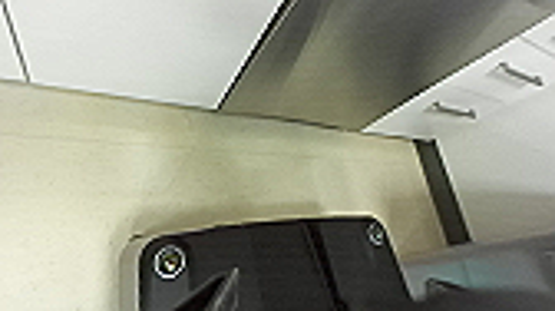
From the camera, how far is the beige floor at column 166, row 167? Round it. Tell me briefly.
Depth: 91 centimetres.
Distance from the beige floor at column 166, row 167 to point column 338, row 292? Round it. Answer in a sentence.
I'd say 60 centimetres.
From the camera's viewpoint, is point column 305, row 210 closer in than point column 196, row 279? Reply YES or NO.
NO
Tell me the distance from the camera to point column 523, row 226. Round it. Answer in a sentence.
Its depth is about 113 centimetres.
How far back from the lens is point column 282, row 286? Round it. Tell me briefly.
Looks like 66 centimetres.
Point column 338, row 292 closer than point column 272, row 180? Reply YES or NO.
YES
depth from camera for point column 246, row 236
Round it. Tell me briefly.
About 64 centimetres.
